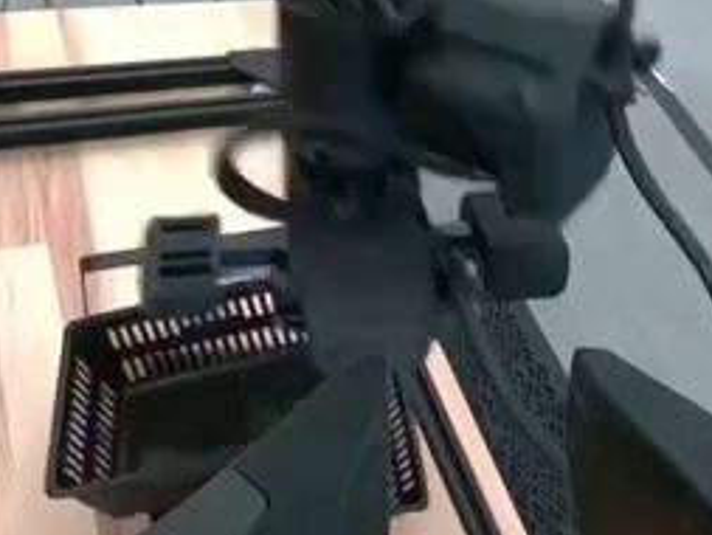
camera range to the point at 218,15: 93 cm
the point at 643,119 observed depth: 234 cm
the point at 218,15 ↔ the point at 643,119 distance: 167 cm
estimated depth of the point at 378,316: 36 cm
3D distance between the point at 378,316 and the point at 153,423: 27 cm
camera range to the point at 595,173: 32 cm
